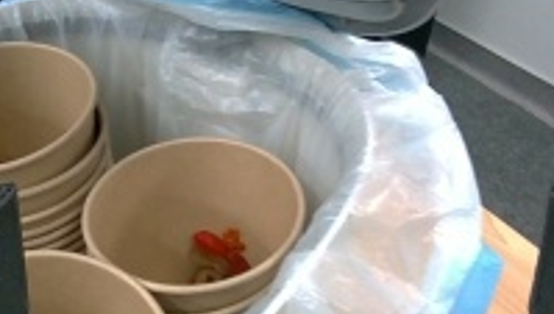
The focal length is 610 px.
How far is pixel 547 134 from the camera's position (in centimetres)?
156.9

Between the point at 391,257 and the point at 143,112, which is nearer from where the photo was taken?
the point at 391,257

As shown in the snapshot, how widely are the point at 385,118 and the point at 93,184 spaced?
0.108m

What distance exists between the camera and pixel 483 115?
1.624 metres

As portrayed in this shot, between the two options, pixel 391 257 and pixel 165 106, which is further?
pixel 165 106

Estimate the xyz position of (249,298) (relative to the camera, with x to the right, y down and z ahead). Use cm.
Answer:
(-0.9, 4.3, 18.0)

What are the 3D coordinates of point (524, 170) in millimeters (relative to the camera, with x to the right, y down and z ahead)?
(576, 34, 1465)

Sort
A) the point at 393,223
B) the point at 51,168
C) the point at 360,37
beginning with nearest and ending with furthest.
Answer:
the point at 393,223 < the point at 51,168 < the point at 360,37

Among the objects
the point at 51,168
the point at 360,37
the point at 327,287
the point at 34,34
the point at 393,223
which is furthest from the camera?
the point at 34,34

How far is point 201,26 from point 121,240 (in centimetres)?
8.8

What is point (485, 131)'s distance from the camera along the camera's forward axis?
1.577 m

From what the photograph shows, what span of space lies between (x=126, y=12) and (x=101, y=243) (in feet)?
0.352

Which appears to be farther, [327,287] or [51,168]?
[51,168]

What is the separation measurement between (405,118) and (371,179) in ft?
0.123

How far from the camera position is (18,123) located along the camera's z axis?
0.249 metres

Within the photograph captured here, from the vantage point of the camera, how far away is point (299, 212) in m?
0.207

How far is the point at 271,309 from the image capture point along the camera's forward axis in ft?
0.457

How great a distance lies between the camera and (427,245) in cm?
17.3

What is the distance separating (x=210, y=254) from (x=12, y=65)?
4.42 inches

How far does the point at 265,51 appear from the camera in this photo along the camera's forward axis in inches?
9.17

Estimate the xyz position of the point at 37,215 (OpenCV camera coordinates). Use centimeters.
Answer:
(-8.5, 2.1, 20.7)

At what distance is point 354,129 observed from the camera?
0.199m
